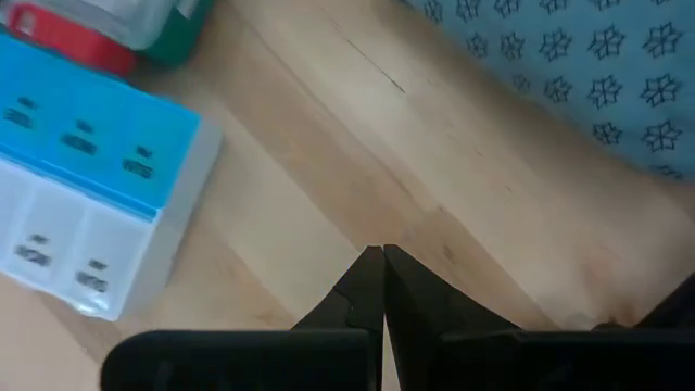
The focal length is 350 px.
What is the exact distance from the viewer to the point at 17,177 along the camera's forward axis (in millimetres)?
146

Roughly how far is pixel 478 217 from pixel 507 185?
0.81 inches

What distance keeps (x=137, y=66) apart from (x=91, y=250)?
0.092 metres

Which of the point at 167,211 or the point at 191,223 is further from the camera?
the point at 191,223

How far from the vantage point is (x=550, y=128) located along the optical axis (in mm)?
164

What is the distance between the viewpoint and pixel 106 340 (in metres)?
0.172

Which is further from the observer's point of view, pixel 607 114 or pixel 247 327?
pixel 247 327

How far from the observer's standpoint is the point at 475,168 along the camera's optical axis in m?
0.165

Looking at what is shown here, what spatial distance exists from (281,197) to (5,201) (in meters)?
0.115

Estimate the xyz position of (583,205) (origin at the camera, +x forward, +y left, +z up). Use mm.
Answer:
(162, -109, -4)

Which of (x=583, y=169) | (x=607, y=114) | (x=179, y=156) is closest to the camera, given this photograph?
(x=607, y=114)

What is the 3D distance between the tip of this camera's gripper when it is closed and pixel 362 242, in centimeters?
5.8

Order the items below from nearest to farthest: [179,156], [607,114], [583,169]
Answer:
[607,114] < [179,156] < [583,169]

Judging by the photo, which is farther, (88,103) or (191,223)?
(191,223)

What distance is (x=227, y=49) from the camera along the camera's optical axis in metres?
0.173

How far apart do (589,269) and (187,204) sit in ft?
0.615

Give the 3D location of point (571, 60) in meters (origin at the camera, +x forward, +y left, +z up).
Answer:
(0.122, -0.078, 0.048)

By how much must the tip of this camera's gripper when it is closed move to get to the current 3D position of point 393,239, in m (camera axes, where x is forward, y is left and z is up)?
(0.057, -0.011, -0.001)

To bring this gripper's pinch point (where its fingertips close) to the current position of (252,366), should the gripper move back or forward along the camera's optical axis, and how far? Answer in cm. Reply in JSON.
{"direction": "back", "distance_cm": 7.3}

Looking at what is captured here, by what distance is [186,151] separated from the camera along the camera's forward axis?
0.467 ft

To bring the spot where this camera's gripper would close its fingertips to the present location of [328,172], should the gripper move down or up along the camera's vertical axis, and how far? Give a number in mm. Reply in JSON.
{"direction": "up", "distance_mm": 31}

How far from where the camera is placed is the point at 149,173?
14.2 cm

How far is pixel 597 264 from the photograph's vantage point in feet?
0.528

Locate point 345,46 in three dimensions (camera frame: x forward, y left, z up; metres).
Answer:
(0.170, 0.001, 0.073)

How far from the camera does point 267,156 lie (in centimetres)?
17.0

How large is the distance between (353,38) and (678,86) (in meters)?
0.125

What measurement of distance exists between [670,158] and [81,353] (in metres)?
0.262
